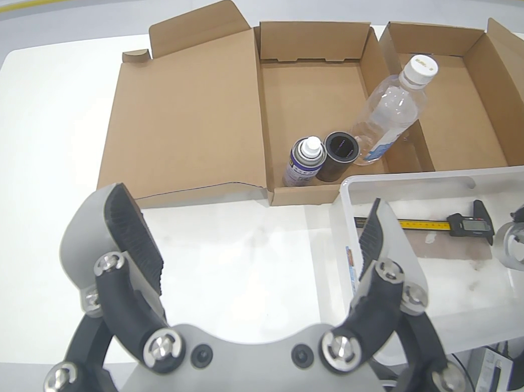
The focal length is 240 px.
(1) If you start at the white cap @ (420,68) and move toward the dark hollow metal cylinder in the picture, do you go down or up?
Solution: down
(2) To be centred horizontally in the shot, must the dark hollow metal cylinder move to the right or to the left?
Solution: left
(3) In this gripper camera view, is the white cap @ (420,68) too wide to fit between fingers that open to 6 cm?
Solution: no
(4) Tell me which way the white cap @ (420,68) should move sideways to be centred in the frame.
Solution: left
